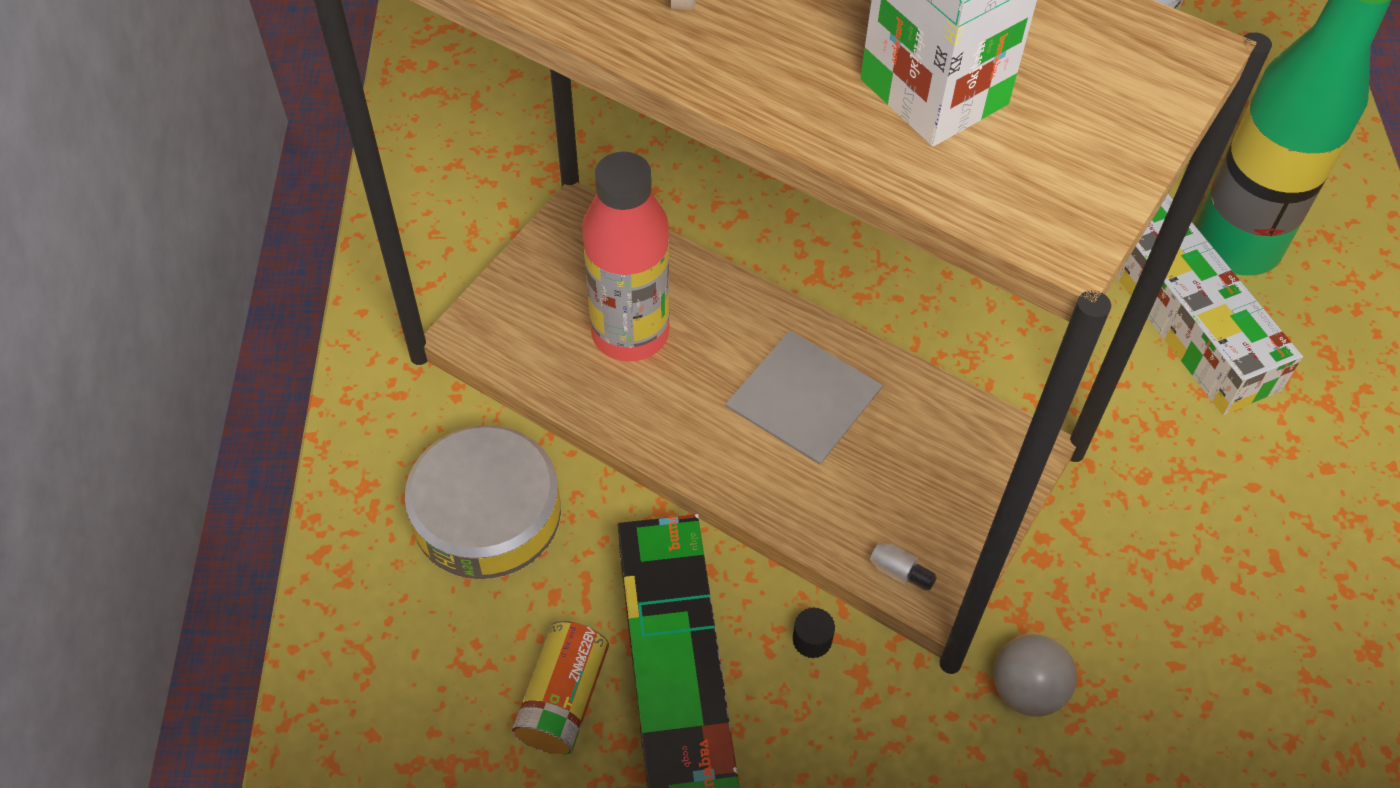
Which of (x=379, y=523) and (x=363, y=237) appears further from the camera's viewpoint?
(x=363, y=237)

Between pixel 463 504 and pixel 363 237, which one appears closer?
pixel 463 504

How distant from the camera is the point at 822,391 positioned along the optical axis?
0.860 meters

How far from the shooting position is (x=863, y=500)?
2.701 ft

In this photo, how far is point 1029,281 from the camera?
0.525 metres

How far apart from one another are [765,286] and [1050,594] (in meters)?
0.257

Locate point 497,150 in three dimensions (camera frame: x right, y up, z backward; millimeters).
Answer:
(-139, 167, -988)

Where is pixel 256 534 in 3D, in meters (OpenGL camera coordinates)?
(-0.498, -0.158, -1.619)

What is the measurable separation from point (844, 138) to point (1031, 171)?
0.072 meters

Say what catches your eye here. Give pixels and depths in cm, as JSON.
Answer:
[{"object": "ball", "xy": [1035, 675], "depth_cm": 73.9}, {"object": "plug", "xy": [901, 566], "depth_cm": 78.3}]

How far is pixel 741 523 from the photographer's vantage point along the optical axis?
814 millimetres

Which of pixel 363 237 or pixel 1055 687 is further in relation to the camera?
pixel 363 237

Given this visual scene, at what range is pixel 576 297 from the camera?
0.900 metres

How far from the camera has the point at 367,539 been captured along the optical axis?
82.3 centimetres

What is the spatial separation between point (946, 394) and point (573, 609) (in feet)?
0.841

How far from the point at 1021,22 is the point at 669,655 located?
0.373 metres

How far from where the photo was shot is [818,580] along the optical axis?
803 millimetres

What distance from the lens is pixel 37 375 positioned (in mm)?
1204
